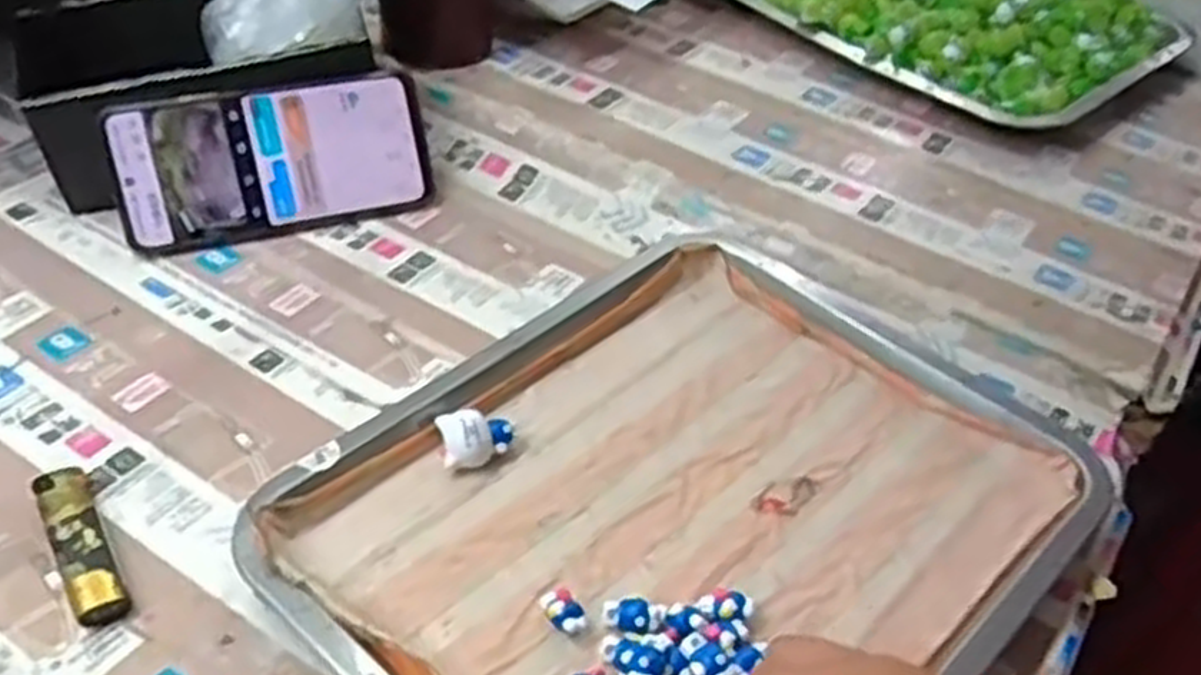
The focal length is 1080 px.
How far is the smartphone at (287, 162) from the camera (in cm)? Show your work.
Edges: (113, 186), (424, 132)
Actual size across the view ≈ 17.6 cm
Size in the image = sqrt((424 - 113)^2 + (186 - 132)^2) = 316 px
Distance from the camera = focal length * actual size / size in the image = 1080 * 17.6 / 316 = 60.2 cm
